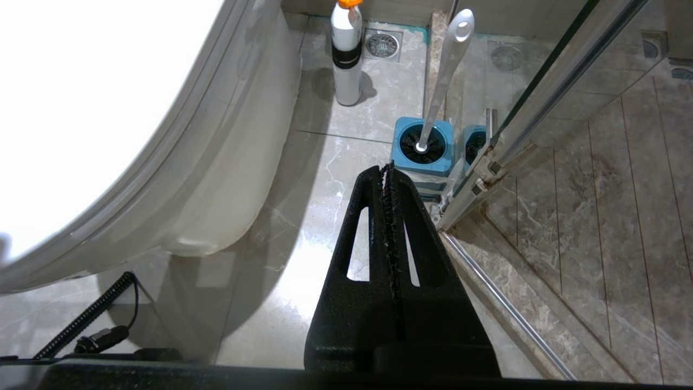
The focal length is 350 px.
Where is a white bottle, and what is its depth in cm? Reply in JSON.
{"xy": [347, 20], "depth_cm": 61.6}
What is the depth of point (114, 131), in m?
0.298
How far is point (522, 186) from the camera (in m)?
0.701
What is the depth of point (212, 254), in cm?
70.7
